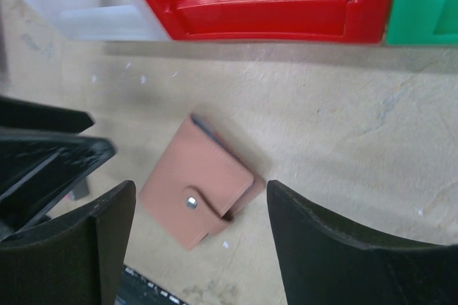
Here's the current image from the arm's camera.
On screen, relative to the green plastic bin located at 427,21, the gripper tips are lower.
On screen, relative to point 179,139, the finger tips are lower.
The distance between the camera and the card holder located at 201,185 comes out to 21.7 centimeters.
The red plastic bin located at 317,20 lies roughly 9.8 centimeters from the fingertips.
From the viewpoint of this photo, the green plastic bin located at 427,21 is 10.4 centimeters away.
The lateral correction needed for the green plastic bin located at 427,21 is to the right.
